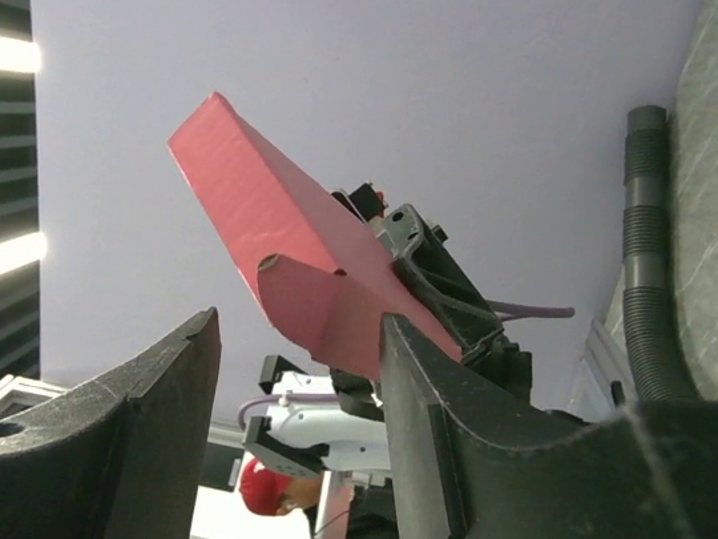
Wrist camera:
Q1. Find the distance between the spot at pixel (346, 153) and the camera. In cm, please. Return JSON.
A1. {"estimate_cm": 79.3}

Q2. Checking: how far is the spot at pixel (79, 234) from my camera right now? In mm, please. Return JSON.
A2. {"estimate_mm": 884}

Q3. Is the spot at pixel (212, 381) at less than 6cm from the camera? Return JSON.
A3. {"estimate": false}

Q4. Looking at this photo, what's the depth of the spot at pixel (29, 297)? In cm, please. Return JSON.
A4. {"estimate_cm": 306.2}

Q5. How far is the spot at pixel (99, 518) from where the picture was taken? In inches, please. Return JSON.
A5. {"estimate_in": 2.7}

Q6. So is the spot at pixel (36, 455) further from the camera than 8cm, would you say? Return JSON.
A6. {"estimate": false}

